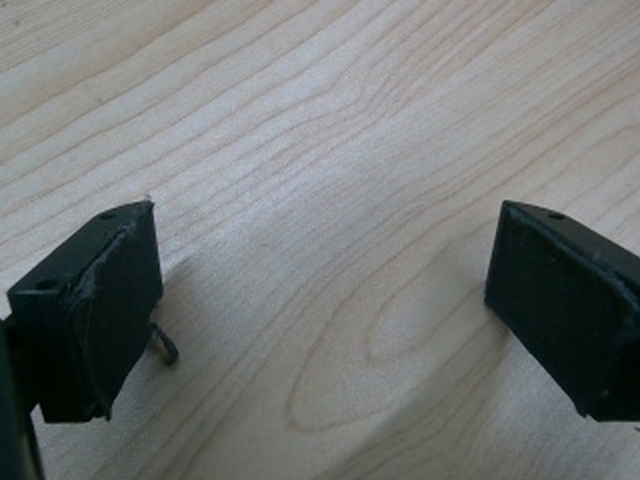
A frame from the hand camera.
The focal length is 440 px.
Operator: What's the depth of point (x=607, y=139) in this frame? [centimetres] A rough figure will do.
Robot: It's roughly 13 cm from the lens.
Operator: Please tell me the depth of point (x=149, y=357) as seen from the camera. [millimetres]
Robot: 93 mm, roughly.
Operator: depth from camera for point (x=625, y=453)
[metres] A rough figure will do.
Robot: About 0.09 m.
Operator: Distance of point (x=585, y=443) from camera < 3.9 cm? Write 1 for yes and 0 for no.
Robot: 0
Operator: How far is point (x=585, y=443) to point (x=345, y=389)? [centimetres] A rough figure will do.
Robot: About 5 cm, straight-line.
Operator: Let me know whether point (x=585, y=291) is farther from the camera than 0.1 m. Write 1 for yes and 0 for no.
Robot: 0
